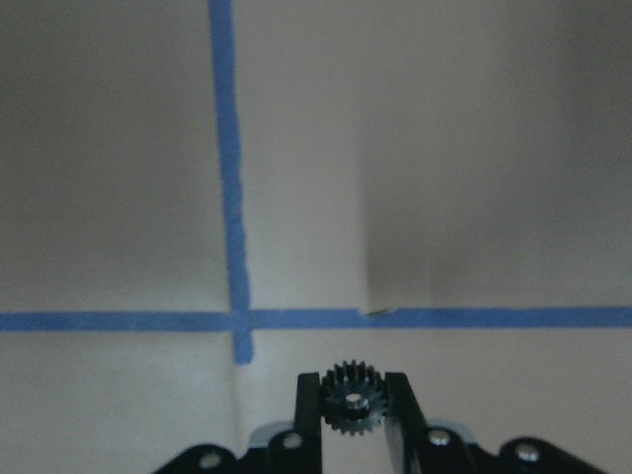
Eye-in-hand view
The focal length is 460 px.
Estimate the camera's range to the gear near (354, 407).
0.145 m
